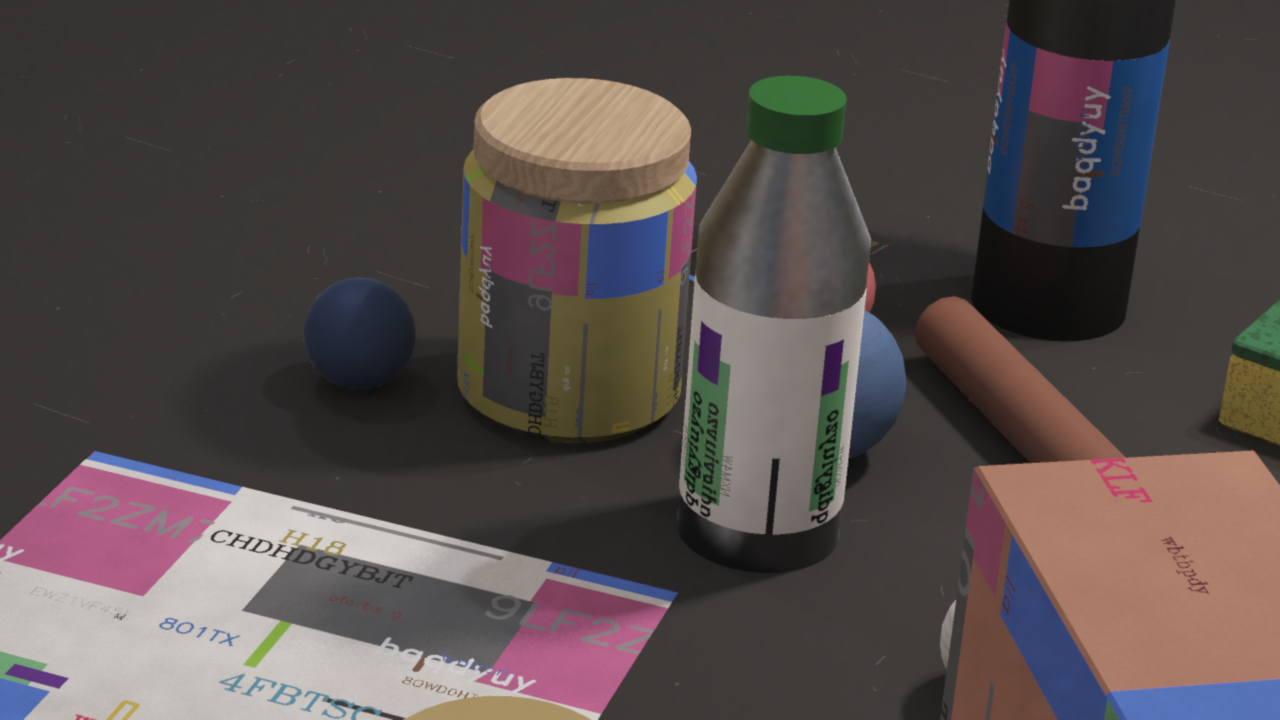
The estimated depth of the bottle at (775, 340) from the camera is 89.2 cm.
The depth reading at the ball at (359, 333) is 99.8 cm.
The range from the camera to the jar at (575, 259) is 95.8 cm.
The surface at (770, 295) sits 88.5 cm from the camera.
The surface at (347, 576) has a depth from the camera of 91.7 cm.
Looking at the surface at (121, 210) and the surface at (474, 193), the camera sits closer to the surface at (474, 193).
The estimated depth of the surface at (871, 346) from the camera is 96.9 cm.
